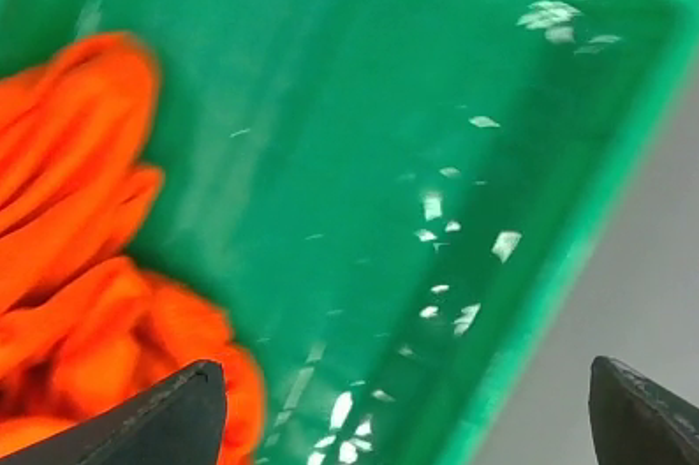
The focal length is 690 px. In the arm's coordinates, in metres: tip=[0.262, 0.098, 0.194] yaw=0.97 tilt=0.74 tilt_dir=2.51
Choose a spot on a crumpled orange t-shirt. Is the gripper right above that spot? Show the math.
Crumpled orange t-shirt: at (4, 268)
Spot straight below the gripper: (399, 278)
Error right in the image ~ -0.146 m
Error up in the image ~ 0.014 m
Image right, in the arm's axes = (cos(yaw), sin(yaw)) = (cos(0.97), sin(0.97)) = (0.565, 0.825)
Image up, in the arm's axes = (-sin(yaw), cos(yaw)) = (-0.825, 0.565)
Move = error right * image right + error up * image up = -0.146 * (0.565, 0.825) + 0.014 * (-0.825, 0.565) = (-0.094, -0.113) m
Target = tip + move = (0.262, 0.098) + (-0.094, -0.113) = (0.168, -0.015) m
Length of the move = sqrt((-0.094)**2 + (-0.113)**2) = 0.147 m
Lined up (within 0.02 m)? 0.147 >= 0.02, so no
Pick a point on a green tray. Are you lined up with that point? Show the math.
Green tray: at (409, 74)
Spot straight below the gripper: (399, 278)
Error right in the image ~ 0.004 m
Error up in the image ~ 0.093 m
Image right, in the arm's axes = (cos(yaw), sin(yaw)) = (cos(0.97), sin(0.97)) = (0.565, 0.825)
Image up, in the arm's axes = (-sin(yaw), cos(yaw)) = (-0.825, 0.565)
Move = error right * image right + error up * image up = 0.004 * (0.565, 0.825) + 0.093 * (-0.825, 0.565) = (-0.074, 0.056) m
Target = tip + move = (0.262, 0.098) + (-0.074, 0.056) = (0.188, 0.154) m
Length of the move = sqrt((-0.074)**2 + 0.056**2) = 0.093 m
Lined up (within 0.02 m)? 0.093 >= 0.02, so no
